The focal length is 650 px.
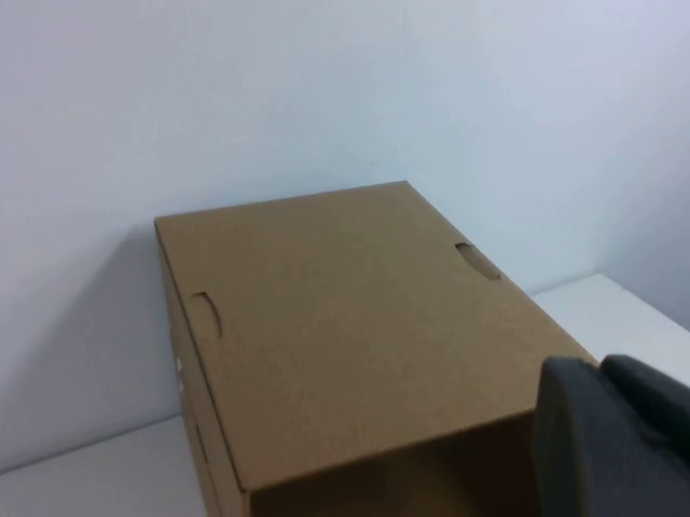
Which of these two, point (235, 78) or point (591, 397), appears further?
point (235, 78)

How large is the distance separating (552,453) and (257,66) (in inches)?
19.41

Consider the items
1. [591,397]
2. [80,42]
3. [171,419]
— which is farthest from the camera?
[171,419]

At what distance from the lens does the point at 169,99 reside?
527 millimetres

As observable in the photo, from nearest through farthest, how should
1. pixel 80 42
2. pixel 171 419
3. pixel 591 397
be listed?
pixel 591 397 → pixel 80 42 → pixel 171 419

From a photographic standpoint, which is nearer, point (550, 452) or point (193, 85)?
point (550, 452)

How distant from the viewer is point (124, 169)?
543 mm

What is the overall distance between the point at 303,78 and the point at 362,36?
64 millimetres

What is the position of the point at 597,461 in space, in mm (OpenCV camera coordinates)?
(32, 24, 82)

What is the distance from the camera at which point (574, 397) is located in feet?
0.321

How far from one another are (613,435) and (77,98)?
19.35 inches

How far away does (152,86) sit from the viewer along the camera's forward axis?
515 millimetres

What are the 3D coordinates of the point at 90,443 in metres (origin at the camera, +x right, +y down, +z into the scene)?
(-0.255, 0.182, 0.677)

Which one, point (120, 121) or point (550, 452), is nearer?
point (550, 452)

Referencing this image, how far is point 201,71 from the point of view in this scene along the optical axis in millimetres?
526

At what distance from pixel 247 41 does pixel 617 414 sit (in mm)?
495

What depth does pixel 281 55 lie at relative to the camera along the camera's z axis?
0.550 metres

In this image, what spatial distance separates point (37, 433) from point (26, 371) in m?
0.080

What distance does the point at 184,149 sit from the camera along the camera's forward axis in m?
0.557

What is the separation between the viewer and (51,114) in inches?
19.39

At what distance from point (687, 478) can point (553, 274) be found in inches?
33.64

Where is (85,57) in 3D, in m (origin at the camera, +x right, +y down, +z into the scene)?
(-0.184, -0.153, 0.481)

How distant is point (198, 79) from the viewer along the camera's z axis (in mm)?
529
